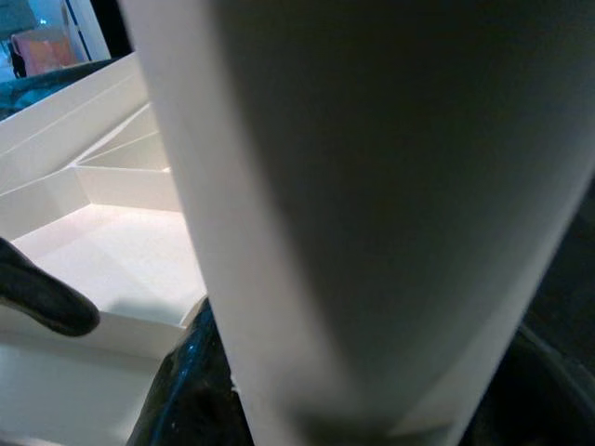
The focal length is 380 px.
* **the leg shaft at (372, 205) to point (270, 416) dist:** 4 cm
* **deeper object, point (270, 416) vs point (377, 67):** Point (270, 416)
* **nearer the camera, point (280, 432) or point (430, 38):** Point (430, 38)
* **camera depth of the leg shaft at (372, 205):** 5 cm
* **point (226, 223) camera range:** 5 cm
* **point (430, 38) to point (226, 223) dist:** 3 cm
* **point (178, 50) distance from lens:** 4 cm
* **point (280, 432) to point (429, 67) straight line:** 6 cm
